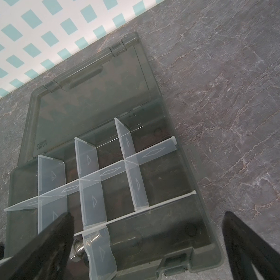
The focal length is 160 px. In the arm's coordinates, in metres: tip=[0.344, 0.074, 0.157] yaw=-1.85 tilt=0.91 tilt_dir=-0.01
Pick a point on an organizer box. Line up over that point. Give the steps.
Organizer box: pixel (158, 233)
Going straight down, the gripper lands at: (180, 212)
Error right in the picture: about -0.034 m
Error up in the picture: about -0.024 m
Picture right, in the arm's axes = (cos(yaw), sin(yaw)) = (cos(-1.85), sin(-1.85)) = (-0.276, -0.961)
Picture up, in the arm's axes = (-sin(yaw), cos(yaw)) = (0.961, -0.276)
Move = error right * picture right + error up * picture up = -0.034 * (-0.276, -0.961) + (-0.024) * (0.961, -0.276) = (-0.014, 0.039) m
Goal = tip + move = (0.344, 0.074) + (-0.014, 0.039) = (0.330, 0.113) m
Length of the move = sqrt((-0.014)^2 + 0.039^2) = 0.041 m
Lined up already (within 0.02 m)? 0.041 >= 0.02, so no
